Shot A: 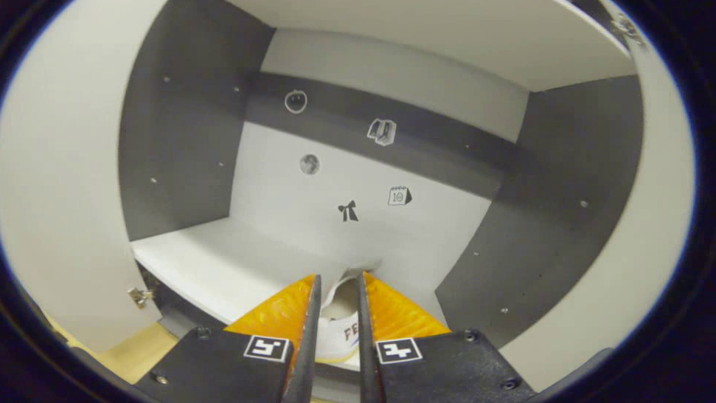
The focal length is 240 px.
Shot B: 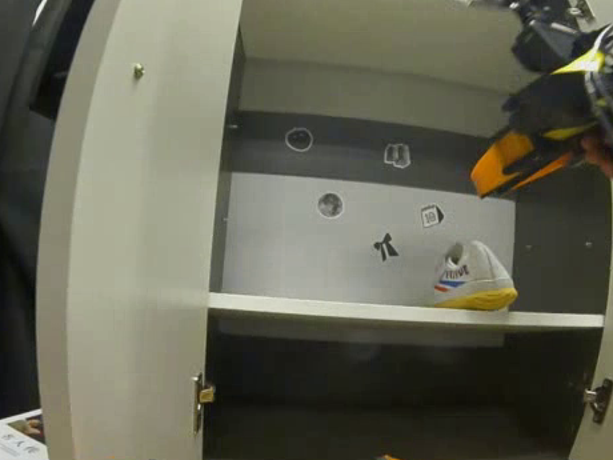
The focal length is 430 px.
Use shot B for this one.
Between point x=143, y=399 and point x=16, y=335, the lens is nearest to point x=143, y=399.
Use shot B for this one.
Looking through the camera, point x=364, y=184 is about 616 mm away.
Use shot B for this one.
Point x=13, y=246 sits 689 mm from the camera.
